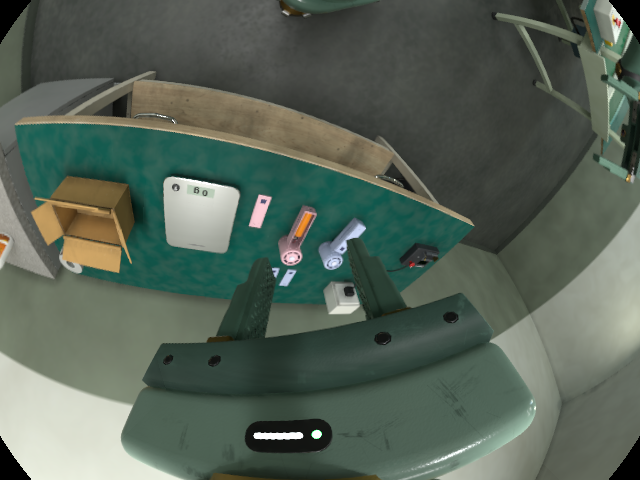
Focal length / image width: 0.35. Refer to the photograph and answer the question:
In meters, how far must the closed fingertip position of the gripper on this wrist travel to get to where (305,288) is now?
0.703

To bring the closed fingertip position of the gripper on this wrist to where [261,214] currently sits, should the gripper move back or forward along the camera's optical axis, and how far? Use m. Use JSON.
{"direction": "forward", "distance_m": 0.361}

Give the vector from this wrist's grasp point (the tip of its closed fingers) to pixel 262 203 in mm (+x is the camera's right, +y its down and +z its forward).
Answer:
(-121, -96, 337)

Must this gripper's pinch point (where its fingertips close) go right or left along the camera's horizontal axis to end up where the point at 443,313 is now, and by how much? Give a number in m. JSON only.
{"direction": "right", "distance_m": 0.043}

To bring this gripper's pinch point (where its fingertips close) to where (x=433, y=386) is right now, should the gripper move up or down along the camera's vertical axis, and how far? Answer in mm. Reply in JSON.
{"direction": "down", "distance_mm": 17}

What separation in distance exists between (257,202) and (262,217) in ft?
0.156

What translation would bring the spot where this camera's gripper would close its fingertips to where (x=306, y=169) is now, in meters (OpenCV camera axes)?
(-0.021, -0.159, 0.298)

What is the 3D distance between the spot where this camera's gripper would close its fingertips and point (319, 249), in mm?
489

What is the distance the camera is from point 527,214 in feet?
7.940

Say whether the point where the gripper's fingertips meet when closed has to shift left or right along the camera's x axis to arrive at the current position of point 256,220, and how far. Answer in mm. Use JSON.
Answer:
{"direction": "left", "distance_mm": 144}

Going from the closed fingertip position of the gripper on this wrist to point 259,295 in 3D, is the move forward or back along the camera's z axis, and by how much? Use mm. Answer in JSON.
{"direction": "back", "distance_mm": 38}

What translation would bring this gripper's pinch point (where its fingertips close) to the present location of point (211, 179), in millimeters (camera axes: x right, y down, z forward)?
(-215, -138, 264)

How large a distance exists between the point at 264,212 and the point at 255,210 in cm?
2.2

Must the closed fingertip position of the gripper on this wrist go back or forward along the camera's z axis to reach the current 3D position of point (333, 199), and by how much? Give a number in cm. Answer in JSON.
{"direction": "forward", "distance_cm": 37.5}

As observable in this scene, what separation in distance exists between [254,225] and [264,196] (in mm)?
92

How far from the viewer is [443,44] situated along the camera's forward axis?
2.650 feet

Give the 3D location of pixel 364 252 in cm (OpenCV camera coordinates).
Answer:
(2.5, 0.7, 12.6)

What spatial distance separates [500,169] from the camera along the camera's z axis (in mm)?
1638

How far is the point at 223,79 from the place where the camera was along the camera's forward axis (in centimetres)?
84.6

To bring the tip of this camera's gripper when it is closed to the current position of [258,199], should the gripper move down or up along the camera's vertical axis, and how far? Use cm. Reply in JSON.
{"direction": "up", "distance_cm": 10.3}
